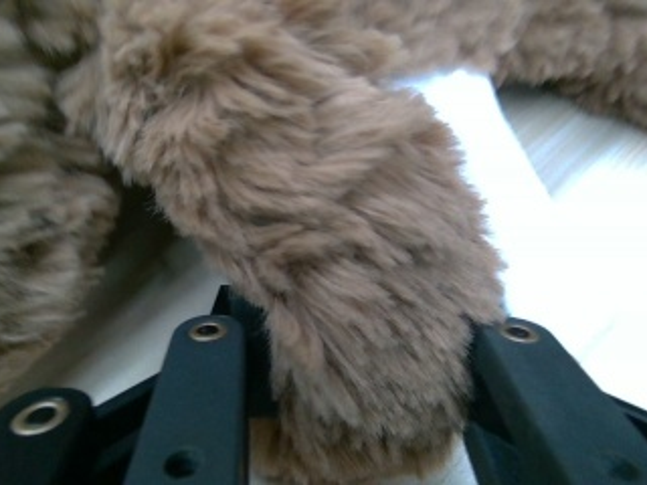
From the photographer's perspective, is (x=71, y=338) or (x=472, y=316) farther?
(x=71, y=338)

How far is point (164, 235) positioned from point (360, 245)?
0.236ft

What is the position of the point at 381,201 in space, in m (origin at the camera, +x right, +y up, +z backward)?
(0.010, 0.007, -0.075)

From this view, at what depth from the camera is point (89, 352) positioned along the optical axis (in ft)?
0.359

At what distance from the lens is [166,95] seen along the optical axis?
2.92 inches

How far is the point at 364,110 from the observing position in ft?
0.251

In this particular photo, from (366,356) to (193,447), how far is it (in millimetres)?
32

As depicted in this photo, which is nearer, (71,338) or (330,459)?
(330,459)

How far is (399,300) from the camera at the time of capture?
7.4 cm

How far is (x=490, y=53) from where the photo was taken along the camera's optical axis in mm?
141

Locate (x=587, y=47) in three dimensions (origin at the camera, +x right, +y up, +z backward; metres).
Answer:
(0.084, 0.062, -0.144)

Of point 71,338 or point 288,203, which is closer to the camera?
point 288,203

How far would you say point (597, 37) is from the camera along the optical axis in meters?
0.143

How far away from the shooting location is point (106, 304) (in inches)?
4.53

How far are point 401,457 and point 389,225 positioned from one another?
0.133 feet

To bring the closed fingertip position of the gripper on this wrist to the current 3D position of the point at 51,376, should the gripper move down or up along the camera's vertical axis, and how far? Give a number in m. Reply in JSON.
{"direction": "down", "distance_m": 0.026}

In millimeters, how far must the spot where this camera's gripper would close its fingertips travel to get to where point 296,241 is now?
42

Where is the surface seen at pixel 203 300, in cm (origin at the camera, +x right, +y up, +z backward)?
(-3.2, -1.5, -11.4)

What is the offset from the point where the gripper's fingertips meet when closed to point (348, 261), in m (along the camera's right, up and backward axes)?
(0.001, 0.004, 0.040)

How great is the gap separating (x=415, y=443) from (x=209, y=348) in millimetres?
39

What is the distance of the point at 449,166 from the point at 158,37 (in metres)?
0.055

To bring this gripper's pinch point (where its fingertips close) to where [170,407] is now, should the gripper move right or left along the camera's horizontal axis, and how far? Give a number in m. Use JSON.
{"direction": "left", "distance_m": 0.022}

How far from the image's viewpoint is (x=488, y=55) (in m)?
0.142

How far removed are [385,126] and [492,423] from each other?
0.168 ft

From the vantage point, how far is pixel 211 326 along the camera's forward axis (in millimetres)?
72
